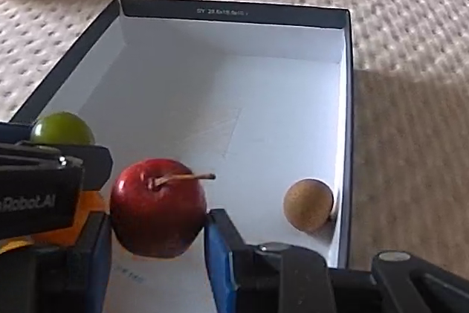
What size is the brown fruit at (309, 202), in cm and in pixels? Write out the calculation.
Real size: about 2.4 cm
Opposite edges: (291, 224), (326, 184)
Apparent size = sqrt((326 - 291)^2 + (224 - 184)^2) = 53 px
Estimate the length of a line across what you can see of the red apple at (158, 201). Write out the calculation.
Real size: about 2.6 cm
Opposite edges: (146, 255), (168, 159)
Apparent size = sqrt((168 - 146)^2 + (255 - 159)^2) = 98 px
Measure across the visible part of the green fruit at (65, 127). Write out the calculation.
Real size: about 2.5 cm
Opposite edges: (32, 129), (89, 127)
Apparent size = sqrt((89 - 32)^2 + (129 - 127)^2) = 57 px
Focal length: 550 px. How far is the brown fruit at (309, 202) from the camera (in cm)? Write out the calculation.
Depth = focal length * real size / apparent size = 550 * 2.4 / 53 = 24.9 cm
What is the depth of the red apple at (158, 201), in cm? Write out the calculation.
Depth = focal length * real size / apparent size = 550 * 2.6 / 98 = 14.6 cm
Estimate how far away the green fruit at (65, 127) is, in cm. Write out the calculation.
Depth = focal length * real size / apparent size = 550 * 2.5 / 57 = 24.1 cm
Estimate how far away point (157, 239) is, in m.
0.136
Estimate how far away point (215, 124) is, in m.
0.329
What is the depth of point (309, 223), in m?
0.242
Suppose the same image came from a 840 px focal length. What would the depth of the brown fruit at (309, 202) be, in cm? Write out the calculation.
Depth = focal length * real size / apparent size = 840 * 2.4 / 53 = 38.0 cm
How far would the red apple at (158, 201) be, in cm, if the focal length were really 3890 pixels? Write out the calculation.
Depth = focal length * real size / apparent size = 3890 * 2.6 / 98 = 103.2 cm
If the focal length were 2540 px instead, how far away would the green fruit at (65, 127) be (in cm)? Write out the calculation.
Depth = focal length * real size / apparent size = 2540 * 2.5 / 57 = 111.4 cm
